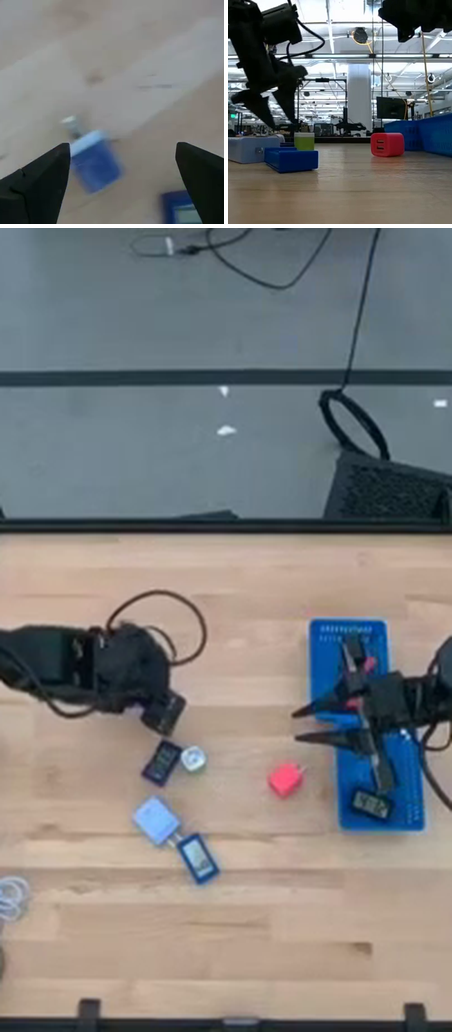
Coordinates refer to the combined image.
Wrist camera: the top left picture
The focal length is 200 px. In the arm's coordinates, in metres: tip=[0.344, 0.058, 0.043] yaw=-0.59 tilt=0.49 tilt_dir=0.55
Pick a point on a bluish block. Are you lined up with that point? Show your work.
Bluish block: at (94, 163)
Going straight down, the gripper lands at: (102, 144)
Gap right in the picture ≈ -0.009 m
Gap up in the picture ≈ -0.012 m
Picture right, in the arm's axes = (cos(yaw), sin(yaw)) = (cos(-0.59), sin(-0.59)) = (0.831, -0.556)
Picture up, in the arm's axes = (-sin(yaw), cos(yaw)) = (0.556, 0.831)
Move = gap right · picture right + gap up · picture up = -0.009 · (0.831, -0.556) + (-0.012) · (0.556, 0.831) = (-0.014, -0.005) m
New position = tip + move = (0.344, 0.058) + (-0.014, -0.005) = (0.330, 0.053) m
Distance to move = √((-0.014)² + (-0.005)²) = 0.015 m
Lined up (within 0.02 m)? 0.015 < 0.02, so yes
